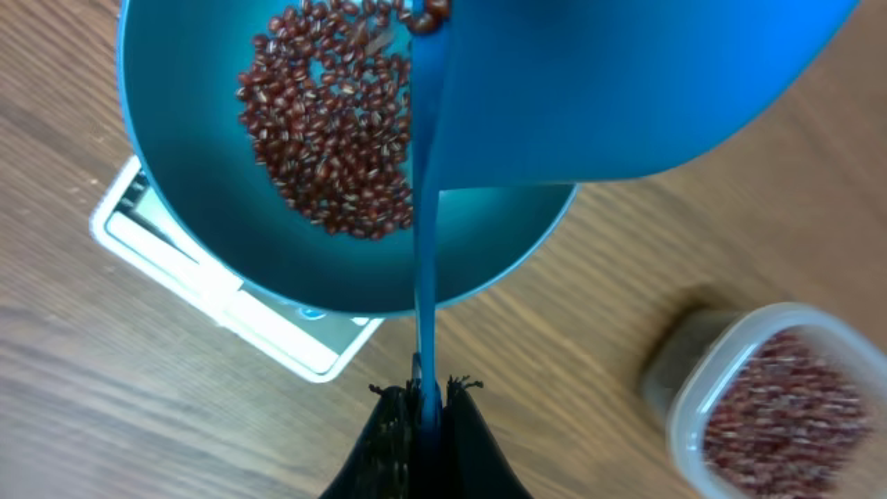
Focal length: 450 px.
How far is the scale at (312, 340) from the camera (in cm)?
23.5
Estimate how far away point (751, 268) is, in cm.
30.4
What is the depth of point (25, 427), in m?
0.25
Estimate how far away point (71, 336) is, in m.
0.25
